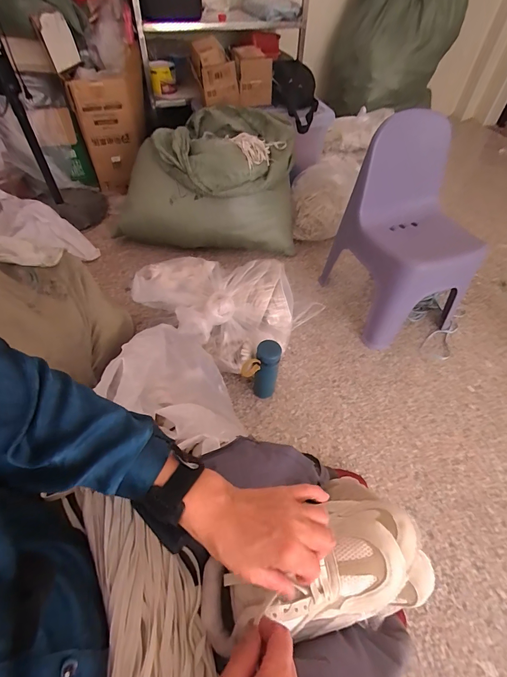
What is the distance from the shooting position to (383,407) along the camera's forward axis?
998 millimetres

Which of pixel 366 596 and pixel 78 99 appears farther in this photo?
pixel 78 99

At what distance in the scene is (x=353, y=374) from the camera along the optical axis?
1.067 metres

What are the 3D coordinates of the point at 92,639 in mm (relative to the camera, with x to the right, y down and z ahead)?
(-131, 244, 271)

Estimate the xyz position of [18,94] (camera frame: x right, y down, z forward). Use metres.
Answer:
(-0.966, -1.002, 1.375)

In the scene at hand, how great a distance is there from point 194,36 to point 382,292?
51.44 inches

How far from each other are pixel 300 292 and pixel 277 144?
0.536m

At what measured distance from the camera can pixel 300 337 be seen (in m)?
1.144

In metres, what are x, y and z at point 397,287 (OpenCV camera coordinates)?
(0.428, -0.150, 0.993)

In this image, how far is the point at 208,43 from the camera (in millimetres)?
1166

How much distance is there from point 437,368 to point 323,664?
3.147 ft

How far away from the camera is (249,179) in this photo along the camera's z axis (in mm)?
1158

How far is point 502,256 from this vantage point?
1399 mm

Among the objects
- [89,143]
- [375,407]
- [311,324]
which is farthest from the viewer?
[89,143]

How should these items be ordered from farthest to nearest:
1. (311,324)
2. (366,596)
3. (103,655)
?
(311,324)
(366,596)
(103,655)

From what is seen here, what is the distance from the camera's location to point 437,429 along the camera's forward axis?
3.142ft

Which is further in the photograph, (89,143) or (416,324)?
(89,143)

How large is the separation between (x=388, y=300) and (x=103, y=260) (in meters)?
1.100

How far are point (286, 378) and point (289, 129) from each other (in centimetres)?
88.7

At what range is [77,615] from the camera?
0.271 metres

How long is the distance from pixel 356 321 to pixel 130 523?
1.002 metres

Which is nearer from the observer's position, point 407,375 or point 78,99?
point 407,375

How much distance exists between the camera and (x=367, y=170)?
0.953 m
